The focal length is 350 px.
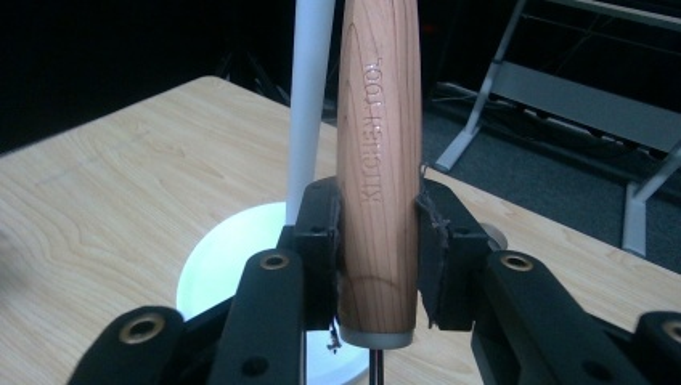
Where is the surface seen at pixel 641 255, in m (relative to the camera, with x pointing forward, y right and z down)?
(1.177, 1.030, 0.213)

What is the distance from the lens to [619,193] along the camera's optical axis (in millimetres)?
1477

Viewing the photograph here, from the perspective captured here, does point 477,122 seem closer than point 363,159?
No

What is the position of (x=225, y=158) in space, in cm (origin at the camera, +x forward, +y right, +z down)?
(47.4, -15.4, -4.8)

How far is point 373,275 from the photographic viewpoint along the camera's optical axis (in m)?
0.091

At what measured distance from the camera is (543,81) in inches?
55.20

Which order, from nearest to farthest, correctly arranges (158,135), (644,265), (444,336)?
(444,336) < (644,265) < (158,135)

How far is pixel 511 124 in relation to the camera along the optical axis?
181.5 cm

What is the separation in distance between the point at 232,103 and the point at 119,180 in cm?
22.6

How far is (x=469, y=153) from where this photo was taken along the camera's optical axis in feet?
5.180

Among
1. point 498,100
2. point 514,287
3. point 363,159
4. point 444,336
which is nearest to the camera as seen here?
point 514,287

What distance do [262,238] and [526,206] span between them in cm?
127.0

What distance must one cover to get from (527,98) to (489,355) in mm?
1660

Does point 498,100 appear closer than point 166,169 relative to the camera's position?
No

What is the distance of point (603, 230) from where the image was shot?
4.247 ft

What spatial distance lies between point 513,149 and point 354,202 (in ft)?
5.779

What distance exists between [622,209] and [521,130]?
0.584 meters

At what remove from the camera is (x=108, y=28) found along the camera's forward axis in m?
1.238

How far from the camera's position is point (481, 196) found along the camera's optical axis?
1.544 ft

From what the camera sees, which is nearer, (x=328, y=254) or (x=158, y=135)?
(x=328, y=254)

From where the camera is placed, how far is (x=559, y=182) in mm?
1493

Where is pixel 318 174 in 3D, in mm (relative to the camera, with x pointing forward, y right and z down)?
(477, -28, -26)

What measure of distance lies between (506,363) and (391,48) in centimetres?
7.9
